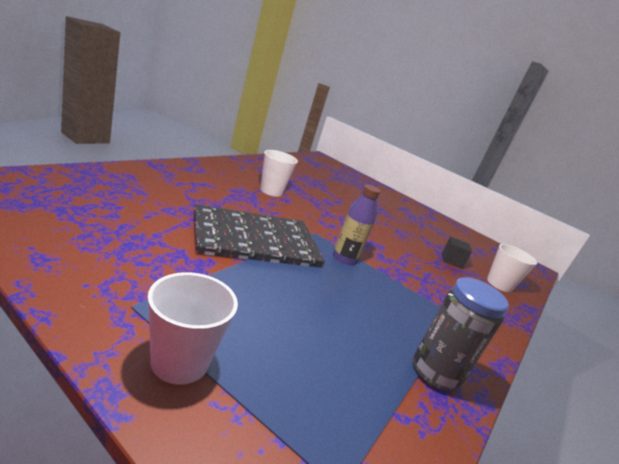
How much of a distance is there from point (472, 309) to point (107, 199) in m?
0.61

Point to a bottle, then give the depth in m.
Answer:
[357,226], 0.728 m

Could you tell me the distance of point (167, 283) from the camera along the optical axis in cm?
42.9

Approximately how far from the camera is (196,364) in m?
0.41

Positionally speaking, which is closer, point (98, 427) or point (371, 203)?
point (98, 427)

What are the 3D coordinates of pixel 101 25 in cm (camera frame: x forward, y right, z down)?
(243.6, -123.3, -122.4)

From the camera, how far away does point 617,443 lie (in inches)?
63.52

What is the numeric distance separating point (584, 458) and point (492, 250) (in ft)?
3.31

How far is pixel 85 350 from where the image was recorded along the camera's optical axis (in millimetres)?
428

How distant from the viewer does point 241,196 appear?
0.90 m

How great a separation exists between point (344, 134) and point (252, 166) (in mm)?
424

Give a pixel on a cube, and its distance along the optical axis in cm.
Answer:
(456, 252), 90.1 cm

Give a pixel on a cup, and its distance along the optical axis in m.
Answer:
(510, 267), 0.847 m

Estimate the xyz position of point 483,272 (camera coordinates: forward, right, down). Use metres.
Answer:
(0.932, 0.396, 0.092)

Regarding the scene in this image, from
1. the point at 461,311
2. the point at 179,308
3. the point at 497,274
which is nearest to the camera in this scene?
the point at 179,308

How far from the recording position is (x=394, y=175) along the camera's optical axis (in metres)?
1.30

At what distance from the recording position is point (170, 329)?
0.38m

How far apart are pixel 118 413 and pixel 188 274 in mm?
144

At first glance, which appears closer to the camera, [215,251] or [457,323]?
[457,323]

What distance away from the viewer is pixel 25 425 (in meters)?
1.01
